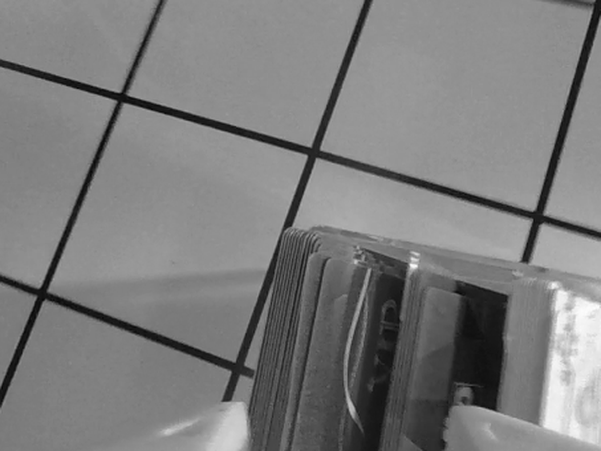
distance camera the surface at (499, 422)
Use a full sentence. The surface at (499, 422) sits 8.1cm from the camera.
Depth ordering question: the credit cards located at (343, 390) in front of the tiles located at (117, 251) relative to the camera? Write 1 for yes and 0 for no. 1
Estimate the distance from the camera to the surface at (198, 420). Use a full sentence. The estimated depth of the surface at (198, 420) from the camera is 8.4cm.
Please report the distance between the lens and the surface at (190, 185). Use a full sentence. From the look of it, the surface at (190, 185) is 24.5cm from the camera.
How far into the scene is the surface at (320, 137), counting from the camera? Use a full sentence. In camera coordinates, the surface at (320, 137) has a depth of 23.7cm.
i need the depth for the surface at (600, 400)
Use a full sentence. Relative to the camera, the surface at (600, 400) sits at a depth of 18.3cm.
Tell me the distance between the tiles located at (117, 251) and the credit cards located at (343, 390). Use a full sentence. Taking depth into account, the tiles located at (117, 251) and the credit cards located at (343, 390) are 13.9cm apart.
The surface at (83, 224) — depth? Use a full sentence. The surface at (83, 224) is at a depth of 25.2cm.
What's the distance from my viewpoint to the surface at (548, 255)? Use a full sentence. Measured from the camera, the surface at (548, 255) is 20.8cm away.
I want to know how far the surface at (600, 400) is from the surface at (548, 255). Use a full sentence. The Euclidean distance from the surface at (600, 400) to the surface at (548, 255) measures 5.8cm.
